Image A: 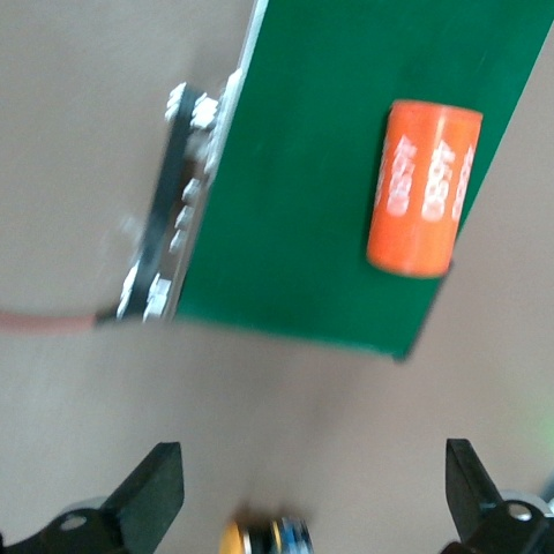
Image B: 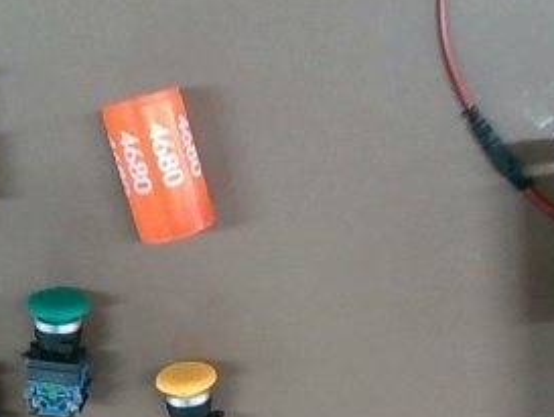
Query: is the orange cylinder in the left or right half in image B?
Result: Left
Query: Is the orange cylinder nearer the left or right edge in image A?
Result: Right
